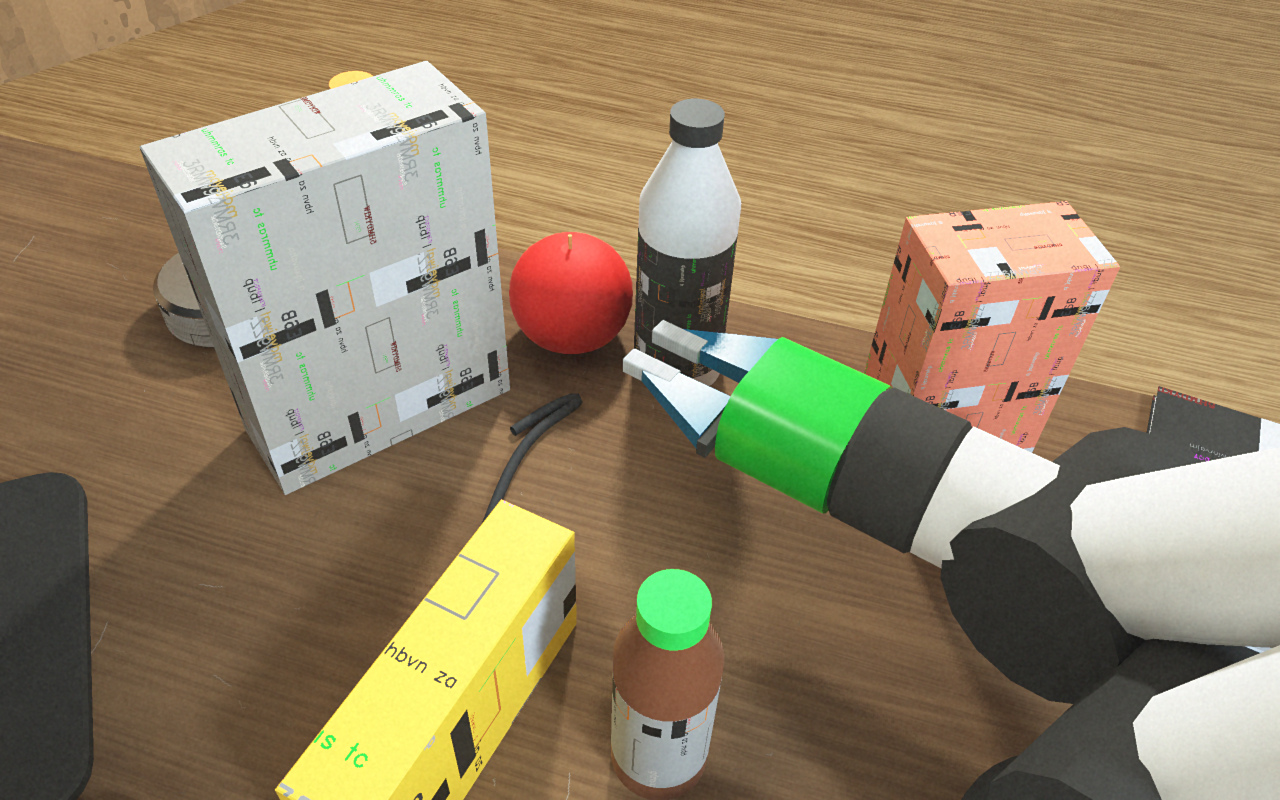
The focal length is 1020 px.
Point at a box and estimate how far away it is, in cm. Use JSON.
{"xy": [343, 264], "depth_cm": 53.3}
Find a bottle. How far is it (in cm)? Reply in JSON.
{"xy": [687, 236], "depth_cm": 58.6}
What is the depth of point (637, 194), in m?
2.219
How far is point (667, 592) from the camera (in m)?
0.411
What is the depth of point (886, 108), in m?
2.499
